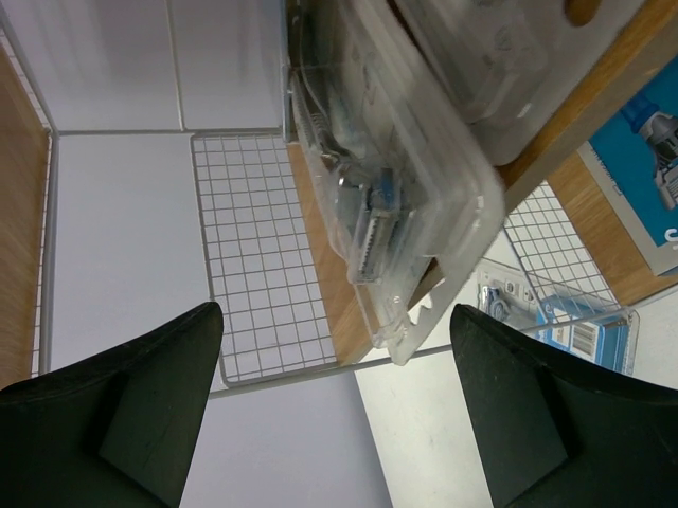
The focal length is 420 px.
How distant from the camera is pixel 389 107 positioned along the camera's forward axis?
0.425 feet

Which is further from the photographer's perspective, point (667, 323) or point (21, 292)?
point (667, 323)

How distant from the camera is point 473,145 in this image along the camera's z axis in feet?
0.31

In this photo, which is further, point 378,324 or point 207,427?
point 207,427

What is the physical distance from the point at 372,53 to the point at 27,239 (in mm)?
210

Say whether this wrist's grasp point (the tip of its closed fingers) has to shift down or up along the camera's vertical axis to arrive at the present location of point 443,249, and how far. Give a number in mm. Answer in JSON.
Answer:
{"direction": "up", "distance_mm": 20}

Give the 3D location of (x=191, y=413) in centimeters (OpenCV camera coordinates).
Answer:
(-4.2, 4.6, 11.9)

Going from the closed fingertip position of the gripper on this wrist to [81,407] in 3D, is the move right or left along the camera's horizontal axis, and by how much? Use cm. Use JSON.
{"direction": "left", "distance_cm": 4.0}

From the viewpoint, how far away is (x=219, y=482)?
0.86 metres

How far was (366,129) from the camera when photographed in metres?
0.15

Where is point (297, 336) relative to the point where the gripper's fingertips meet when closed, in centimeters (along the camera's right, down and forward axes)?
(-2.2, 3.3, 10.9)

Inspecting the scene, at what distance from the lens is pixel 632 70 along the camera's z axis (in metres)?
0.06

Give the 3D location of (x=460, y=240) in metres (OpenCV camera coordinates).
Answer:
(0.031, -0.003, 0.106)

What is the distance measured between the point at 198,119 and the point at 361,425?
33.92 inches

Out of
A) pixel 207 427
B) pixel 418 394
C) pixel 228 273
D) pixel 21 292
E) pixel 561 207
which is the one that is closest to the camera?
pixel 21 292

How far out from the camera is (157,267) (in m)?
0.26

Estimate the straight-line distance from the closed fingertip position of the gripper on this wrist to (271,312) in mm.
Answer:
119

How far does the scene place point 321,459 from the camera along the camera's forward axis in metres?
0.93

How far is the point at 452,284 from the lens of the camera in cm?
11.6

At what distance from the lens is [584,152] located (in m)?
0.30

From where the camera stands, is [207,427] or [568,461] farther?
[207,427]

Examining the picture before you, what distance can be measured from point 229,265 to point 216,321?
12.9 cm

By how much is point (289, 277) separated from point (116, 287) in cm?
10.5

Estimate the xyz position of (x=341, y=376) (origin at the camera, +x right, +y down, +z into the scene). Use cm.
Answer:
(1.2, 30.7, 103.2)

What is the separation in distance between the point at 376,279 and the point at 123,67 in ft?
0.79

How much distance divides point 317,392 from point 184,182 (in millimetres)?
806

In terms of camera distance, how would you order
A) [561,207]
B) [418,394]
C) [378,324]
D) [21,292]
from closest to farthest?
[378,324]
[21,292]
[561,207]
[418,394]
